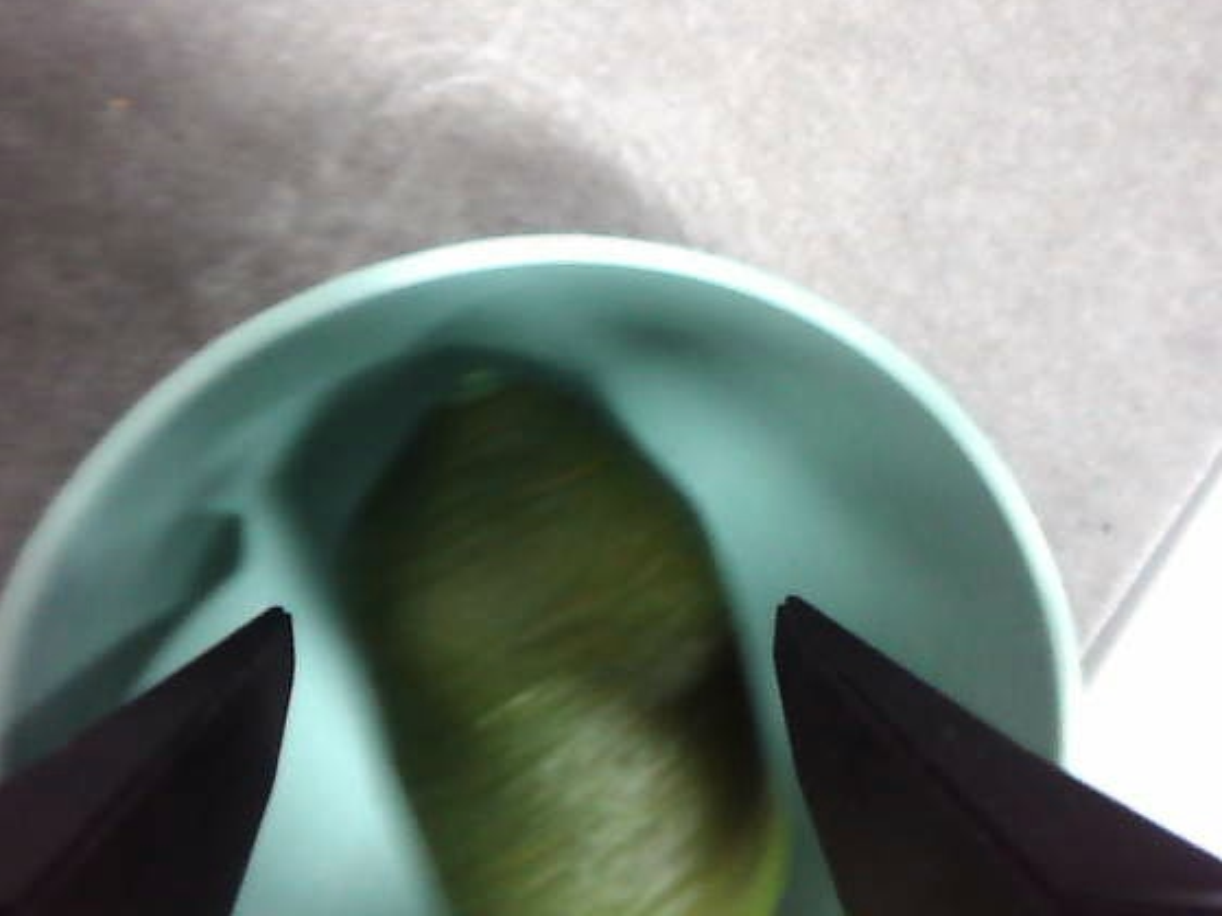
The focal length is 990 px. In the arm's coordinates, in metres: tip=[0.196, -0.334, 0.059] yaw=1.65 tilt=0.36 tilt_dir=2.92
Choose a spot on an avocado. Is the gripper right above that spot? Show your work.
Avocado: at (558, 663)
Going straight down, the gripper lands at: (546, 631)
Gap right in the image ≈ 0.000 m
Gap up in the image ≈ -0.001 m
Image right, in the arm's axes = (cos(yaw), sin(yaw)) = (cos(1.65), sin(1.65)) = (-0.079, 0.997)
Image up, in the arm's axes = (-sin(yaw), cos(yaw)) = (-0.997, -0.079)
Move = gap right × image right + gap up × image up = 0.000 × (-0.079, 0.997) + (-0.001) × (-0.997, -0.079) = (0.001, 0.000) m
New position = tip + move = (0.196, -0.334) + (0.001, 0.000) = (0.197, -0.334) m
Distance to move = √(0.001² + 0.000²) = 0.001 m
Lined up (within 0.02 m)? 0.001 < 0.02, so yes
